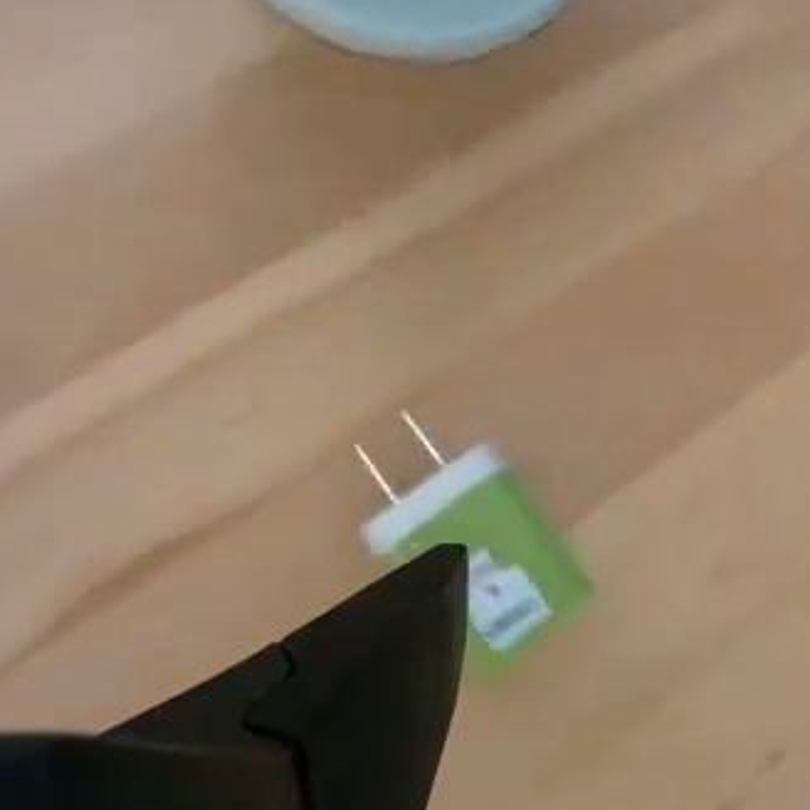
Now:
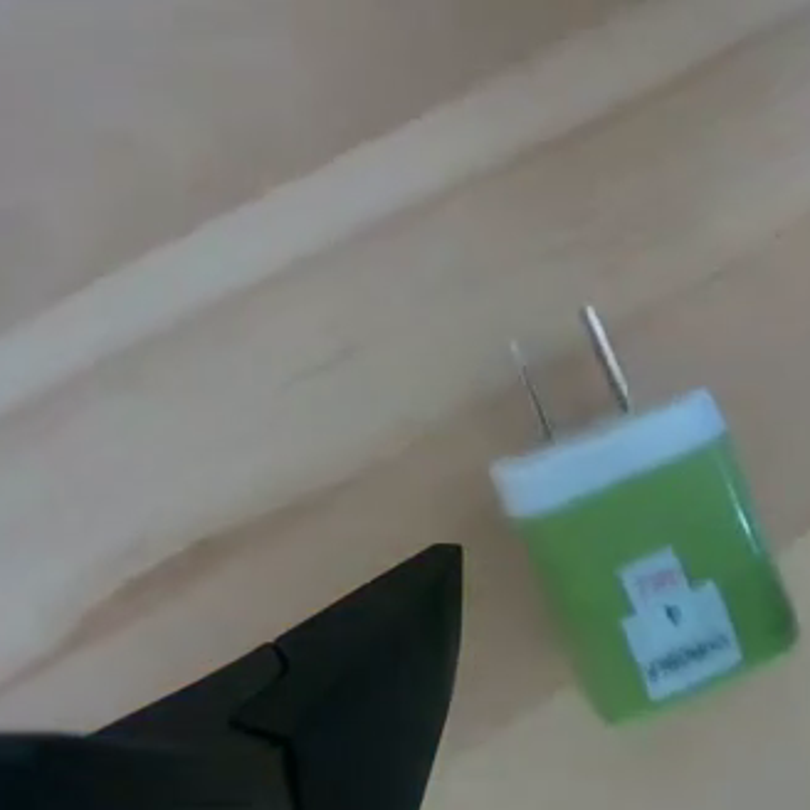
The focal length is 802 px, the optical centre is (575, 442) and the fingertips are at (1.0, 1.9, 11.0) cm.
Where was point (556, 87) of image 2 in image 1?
[384, 227]
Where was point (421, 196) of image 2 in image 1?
[297, 305]
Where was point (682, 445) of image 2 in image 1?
[477, 480]
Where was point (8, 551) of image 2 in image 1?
[2, 572]
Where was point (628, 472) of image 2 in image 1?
[444, 504]
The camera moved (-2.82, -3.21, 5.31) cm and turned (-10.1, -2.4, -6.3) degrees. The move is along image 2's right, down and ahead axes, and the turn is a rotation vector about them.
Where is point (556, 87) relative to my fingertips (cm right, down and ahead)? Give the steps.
Match in image 1: (384, 227)
Lens distortion: small
With the camera's turn undone = (384, 227) rotated by (10.1, 2.4, 6.3) degrees = (442, 50)
Shift in x = 442 − 556 = -114 px
Pixels from centre = 442 − 575 = -133 px
Depth = (focal length × move right − pixels from centre × move ahead) / shift = (802 × (-2.82) − (-133) × 5.31) / (-114) = (-2261.64 − (-706.23)) / (-114) = -1555.41 / (-114) = 13.6 cm
Right of the camera = (x − centre x) × depth / focal length = (556 − 575) × 13.6 / 802 = -0.3 cm
Down from the camera = (y − centre y) × depth / focal length = (87 − 442) × 13.6 / 802 = -6.0 cm
Offset = (right, down, depth) − fingertips = (-0.3, -6.0, 13.6) − (1.0, 1.9, 11.0) = (-1.3, -7.9, 2.6) cm
Between the fingers? no
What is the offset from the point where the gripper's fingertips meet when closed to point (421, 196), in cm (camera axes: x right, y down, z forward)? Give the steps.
Match in image 1: (297, 305)
Lens distortion: small
With the camera's turn undone = (297, 305) rotated by (10.1, 2.4, 6.3) degrees = (346, 127)
Shift in x = 346 − 421 = -75 px
Pixels from centre = 346 − 575 = -229 px
Depth = (focal length × move right − pixels from centre × move ahead) / shift = (802 × (-2.82) − (-229) × 5.31) / (-75) = (-2261.64 − (-1215.99)) / (-75) = -1045.65 / (-75) = 13.9 cm
Right of the camera = (x − centre x) × depth / focal length = (421 − 575) × 13.9 / 802 = -2.7 cm
Down from the camera = (y − centre y) × depth / focal length = (196 − 442) × 13.9 / 802 = -4.3 cm
Offset = (right, down, depth) − fingertips = (-2.7, -4.3, 13.9) − (1.0, 1.9, 11.0) = (-3.7, -6.2, 2.9) cm
Between the fingers? no
